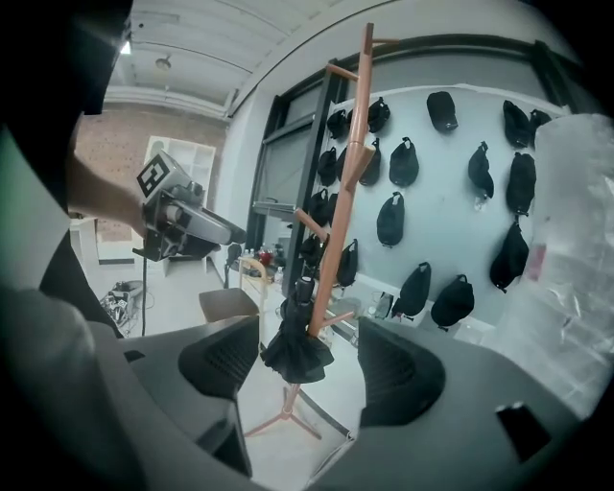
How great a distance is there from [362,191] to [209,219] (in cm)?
84.4

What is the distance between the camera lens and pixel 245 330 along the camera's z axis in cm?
7.7

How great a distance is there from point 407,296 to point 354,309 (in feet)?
1.72

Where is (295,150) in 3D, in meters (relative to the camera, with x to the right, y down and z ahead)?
(-0.108, -0.864, 1.153)

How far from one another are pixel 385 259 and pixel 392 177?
0.44 meters

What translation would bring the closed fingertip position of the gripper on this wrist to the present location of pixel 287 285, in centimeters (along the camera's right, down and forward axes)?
(-16.1, 25.9, 103.9)

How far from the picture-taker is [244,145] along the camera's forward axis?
1387 millimetres

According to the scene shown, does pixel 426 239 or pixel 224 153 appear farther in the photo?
pixel 224 153

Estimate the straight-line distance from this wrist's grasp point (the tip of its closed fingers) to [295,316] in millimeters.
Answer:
231

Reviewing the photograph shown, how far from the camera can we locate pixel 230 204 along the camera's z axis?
1506 mm

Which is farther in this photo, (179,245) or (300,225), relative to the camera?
(300,225)

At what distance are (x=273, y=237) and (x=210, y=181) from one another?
1.63m

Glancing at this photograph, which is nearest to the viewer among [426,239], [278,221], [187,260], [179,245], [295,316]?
[179,245]

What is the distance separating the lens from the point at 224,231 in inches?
6.80

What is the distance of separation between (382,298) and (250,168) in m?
1.85

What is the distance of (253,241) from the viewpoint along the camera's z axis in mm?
1808

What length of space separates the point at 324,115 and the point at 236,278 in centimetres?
162.8

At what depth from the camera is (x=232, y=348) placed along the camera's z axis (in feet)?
0.20

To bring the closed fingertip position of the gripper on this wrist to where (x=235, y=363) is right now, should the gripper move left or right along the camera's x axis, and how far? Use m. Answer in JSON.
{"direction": "left", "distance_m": 0.032}

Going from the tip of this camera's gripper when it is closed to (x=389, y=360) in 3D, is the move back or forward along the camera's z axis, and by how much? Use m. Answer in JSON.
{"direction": "back", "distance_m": 0.052}

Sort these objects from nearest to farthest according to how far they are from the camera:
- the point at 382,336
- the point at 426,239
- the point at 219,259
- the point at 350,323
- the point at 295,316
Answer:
the point at 382,336 < the point at 295,316 < the point at 426,239 < the point at 350,323 < the point at 219,259

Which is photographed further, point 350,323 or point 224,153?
point 224,153

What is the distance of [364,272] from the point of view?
2.664 ft

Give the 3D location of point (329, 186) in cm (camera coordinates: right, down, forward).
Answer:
(15.0, -42.2, 96.4)

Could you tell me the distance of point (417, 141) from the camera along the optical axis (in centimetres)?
55.3

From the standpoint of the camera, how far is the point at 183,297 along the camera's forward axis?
1.29 meters

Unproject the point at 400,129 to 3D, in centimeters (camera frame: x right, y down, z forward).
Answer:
(52.2, -66.2, 60.5)
